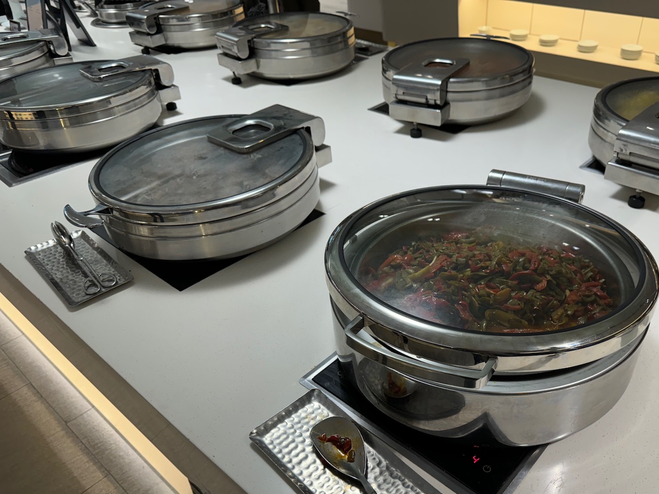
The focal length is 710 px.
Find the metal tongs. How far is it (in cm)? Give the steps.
Location: (92, 275)
Opposite edges: (51, 223), (105, 289)
Span in pixels = sqrt((105 - 51)^2 + (289 - 223)^2) = 85 px
Physical span: about 13.7 cm
Depth = focal length * physical span / span in pixels = 710 * 13.7 / 85 = 114.4 cm
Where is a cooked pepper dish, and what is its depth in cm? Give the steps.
Location: (490, 285)
Opposite edges: (359, 273), (612, 299)
Span in pixels = sqrt((612 - 359)^2 + (299 - 273)^2) = 254 px
Physical span: about 30.9 cm
Depth = focal length * physical span / span in pixels = 710 * 30.9 / 254 = 86.4 cm
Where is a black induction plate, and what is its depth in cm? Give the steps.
Location: (436, 453)
Opposite edges: (305, 376), (515, 485)
Span in pixels = sqrt((515 - 305)^2 + (485 - 376)^2) = 237 px
Physical span: about 27.4 cm
Depth = focal length * physical span / span in pixels = 710 * 27.4 / 237 = 82.1 cm
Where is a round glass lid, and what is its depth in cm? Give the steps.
Location: (495, 261)
Opposite edges: (343, 245), (656, 283)
Span in pixels = sqrt((656 - 343)^2 + (283 - 245)^2) = 315 px
Physical span: about 39.9 cm
Depth = focal length * physical span / span in pixels = 710 * 39.9 / 315 = 89.9 cm
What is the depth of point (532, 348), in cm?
72.2
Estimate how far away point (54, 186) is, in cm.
143.0
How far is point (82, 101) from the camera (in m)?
1.429
